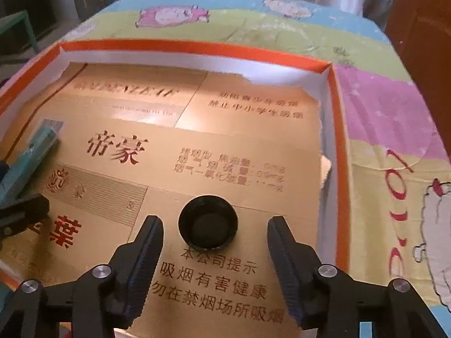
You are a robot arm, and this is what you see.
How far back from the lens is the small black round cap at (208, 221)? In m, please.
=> Around 0.132 m
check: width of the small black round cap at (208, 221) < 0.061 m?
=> Yes
